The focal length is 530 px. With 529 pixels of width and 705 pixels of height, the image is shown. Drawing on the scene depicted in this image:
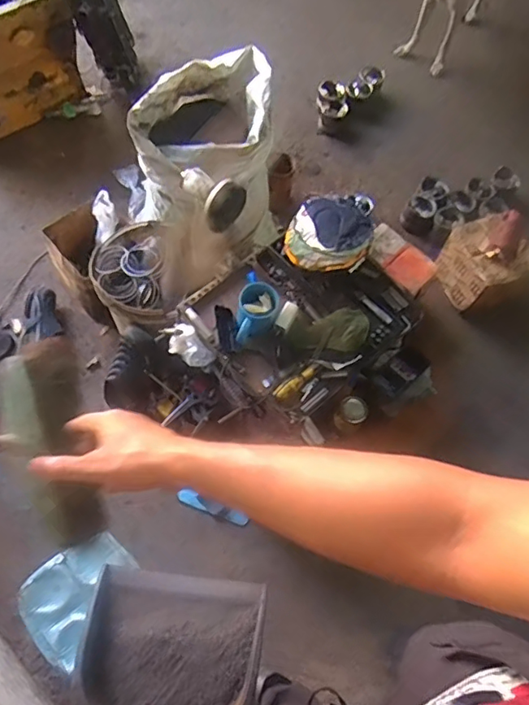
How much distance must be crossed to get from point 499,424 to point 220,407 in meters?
0.759

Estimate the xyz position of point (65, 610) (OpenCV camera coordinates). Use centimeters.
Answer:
(-40.9, 52.9, 104.5)

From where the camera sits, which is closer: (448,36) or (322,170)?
(322,170)

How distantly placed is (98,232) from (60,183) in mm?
425

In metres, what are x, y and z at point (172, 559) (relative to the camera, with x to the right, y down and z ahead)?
(-0.228, 0.514, 1.287)

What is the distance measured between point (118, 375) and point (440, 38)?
1.867m

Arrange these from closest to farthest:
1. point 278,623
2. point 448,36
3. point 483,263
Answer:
1. point 278,623
2. point 483,263
3. point 448,36

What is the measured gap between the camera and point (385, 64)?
83.18 inches

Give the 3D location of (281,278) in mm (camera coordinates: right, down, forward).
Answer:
(38, -166, 1234)

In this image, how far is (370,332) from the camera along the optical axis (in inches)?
44.90

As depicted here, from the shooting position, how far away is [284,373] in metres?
1.139

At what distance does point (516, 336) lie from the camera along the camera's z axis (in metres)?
1.642

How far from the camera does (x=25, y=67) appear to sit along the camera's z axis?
1709 millimetres

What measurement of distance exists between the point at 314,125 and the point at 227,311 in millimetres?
1086

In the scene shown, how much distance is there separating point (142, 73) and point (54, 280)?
92.7cm

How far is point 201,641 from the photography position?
31.20 inches

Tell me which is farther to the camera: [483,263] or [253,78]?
[483,263]

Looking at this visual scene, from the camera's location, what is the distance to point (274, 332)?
1.145 m

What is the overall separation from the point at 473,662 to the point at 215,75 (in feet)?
4.333

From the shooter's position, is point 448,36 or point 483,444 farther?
point 448,36

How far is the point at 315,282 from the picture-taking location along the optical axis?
4.006 ft

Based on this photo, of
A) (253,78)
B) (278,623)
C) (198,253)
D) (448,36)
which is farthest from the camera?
(448,36)

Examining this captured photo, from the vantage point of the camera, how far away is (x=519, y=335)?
1.642 meters
